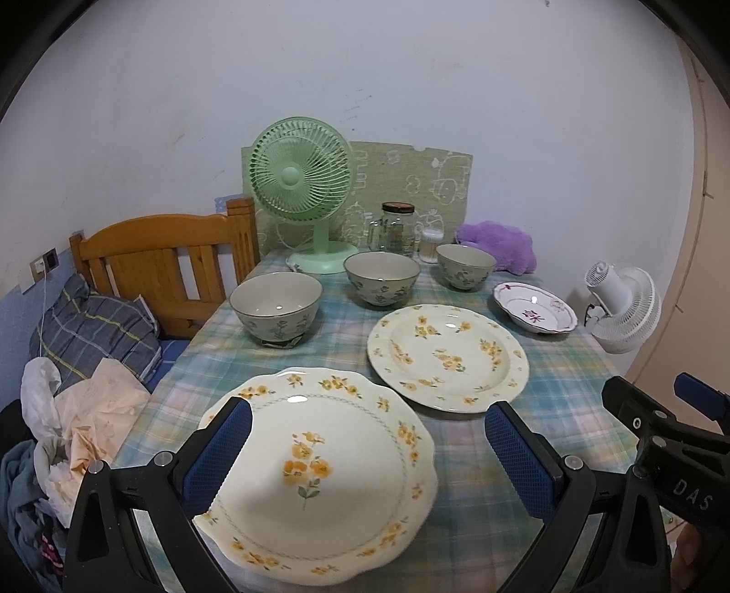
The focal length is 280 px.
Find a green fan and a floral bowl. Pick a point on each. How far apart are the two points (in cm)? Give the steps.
Green fan: pixel (300, 174), depth: about 43.1 cm
Floral bowl: pixel (386, 285), depth: about 41.0 cm
Gap in the image plane: about 24.8 cm
Depth gap = 43.1 - 41.0 = 2.1 cm
Total distance = sqrt(gap in the image plane^2 + depth gap^2) = sqrt(24.8^2 + 2.1^2) = 24.9 cm
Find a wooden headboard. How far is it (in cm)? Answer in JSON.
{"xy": [138, 247], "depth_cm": 68.7}
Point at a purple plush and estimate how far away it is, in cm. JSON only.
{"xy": [508, 243], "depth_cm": 61.8}
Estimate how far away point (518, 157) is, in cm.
57.3
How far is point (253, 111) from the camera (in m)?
0.527
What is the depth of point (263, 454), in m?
0.227
